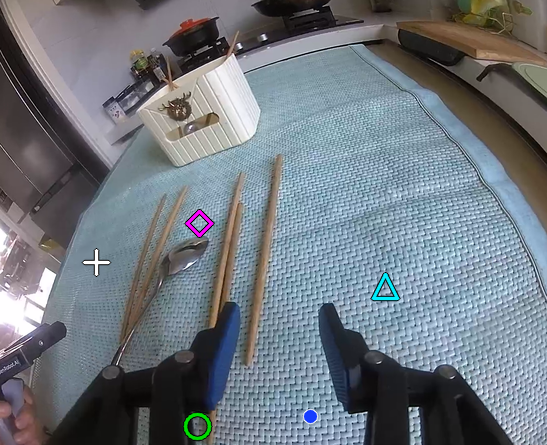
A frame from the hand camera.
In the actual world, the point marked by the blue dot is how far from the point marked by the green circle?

9.1 centimeters.

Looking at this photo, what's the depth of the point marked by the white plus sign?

34.7 centimeters.

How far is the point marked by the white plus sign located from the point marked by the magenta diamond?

22.9 centimeters.

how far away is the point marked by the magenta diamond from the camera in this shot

29.0 centimeters.

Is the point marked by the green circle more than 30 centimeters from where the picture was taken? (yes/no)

No.

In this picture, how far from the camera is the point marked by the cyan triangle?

16.8 centimeters.

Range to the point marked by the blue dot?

12.7 centimeters.

